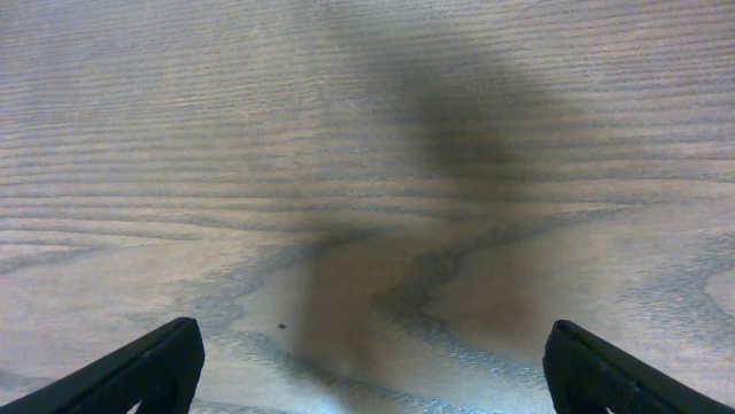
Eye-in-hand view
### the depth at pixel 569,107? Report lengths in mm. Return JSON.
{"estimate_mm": 174}

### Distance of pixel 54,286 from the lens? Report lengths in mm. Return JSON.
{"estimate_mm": 193}

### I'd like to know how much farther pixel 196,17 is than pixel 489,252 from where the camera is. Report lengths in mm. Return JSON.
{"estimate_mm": 57}

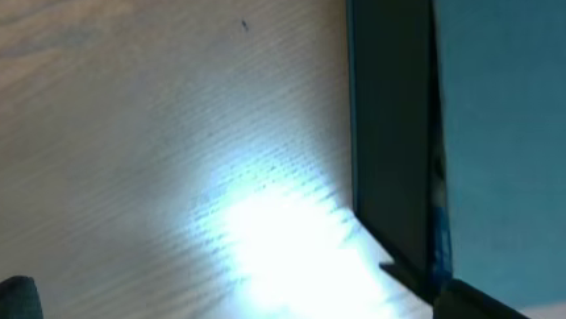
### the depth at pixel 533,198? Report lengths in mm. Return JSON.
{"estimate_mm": 204}

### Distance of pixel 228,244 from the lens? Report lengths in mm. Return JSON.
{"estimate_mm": 276}

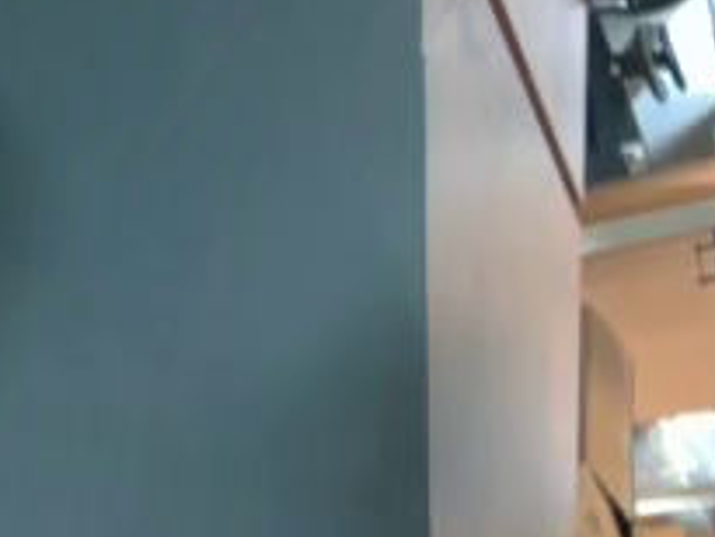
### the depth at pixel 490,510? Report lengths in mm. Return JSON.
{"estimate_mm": 599}

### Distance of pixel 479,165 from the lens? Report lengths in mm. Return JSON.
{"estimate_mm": 705}

